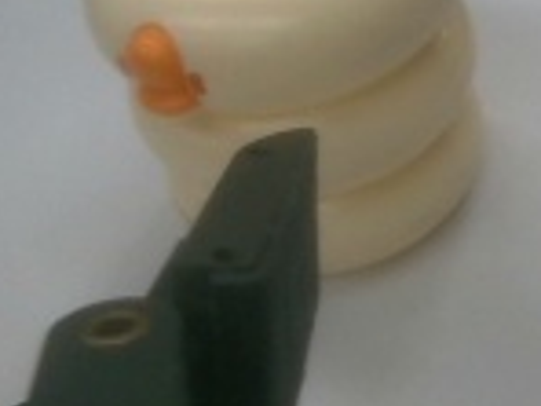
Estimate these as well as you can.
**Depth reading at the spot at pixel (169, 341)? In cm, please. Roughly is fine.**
The distance from the camera to the spot at pixel (169, 341) is 7 centimetres.

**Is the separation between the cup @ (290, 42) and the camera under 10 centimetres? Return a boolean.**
false

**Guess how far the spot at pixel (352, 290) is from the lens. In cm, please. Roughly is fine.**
In this image, the depth of the spot at pixel (352, 290) is roughly 24 centimetres.

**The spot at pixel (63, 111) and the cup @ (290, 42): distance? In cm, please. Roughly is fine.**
The cup @ (290, 42) lies at a distance from the spot at pixel (63, 111) of about 17 centimetres.

